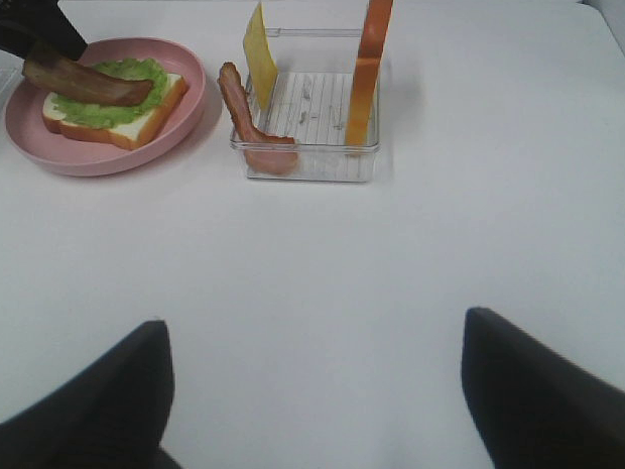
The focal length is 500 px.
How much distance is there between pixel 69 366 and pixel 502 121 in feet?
1.477

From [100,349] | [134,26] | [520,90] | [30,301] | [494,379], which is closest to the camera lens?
[494,379]

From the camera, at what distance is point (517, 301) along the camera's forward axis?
1.278 feet

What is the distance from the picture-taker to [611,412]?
7.6 cm

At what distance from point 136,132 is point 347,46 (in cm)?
24.4

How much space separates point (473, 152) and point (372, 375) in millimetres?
250

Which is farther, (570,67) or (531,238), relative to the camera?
(570,67)

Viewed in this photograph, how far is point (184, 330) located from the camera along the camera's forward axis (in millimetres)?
384

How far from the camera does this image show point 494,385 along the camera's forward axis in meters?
0.104

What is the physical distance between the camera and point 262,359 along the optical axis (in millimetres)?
368

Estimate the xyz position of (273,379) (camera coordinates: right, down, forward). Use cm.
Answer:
(-2.7, 10.2, 35.9)

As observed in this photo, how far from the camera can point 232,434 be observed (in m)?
0.337

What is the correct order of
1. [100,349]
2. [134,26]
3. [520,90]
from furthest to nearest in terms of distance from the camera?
[134,26] → [520,90] → [100,349]

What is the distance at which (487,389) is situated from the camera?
0.108 metres

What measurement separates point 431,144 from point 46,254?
36.7 centimetres

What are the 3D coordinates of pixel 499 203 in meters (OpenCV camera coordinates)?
(0.166, -0.028, 0.450)

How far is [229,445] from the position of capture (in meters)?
0.334

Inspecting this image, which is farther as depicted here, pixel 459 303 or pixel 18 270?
pixel 18 270

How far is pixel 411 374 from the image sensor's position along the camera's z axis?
14.07 inches

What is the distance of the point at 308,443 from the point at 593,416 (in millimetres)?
283

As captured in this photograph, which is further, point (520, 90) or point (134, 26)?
point (134, 26)

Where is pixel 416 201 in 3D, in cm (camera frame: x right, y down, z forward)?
(9.4, -3.0, 45.5)

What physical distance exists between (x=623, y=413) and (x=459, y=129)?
46.7cm
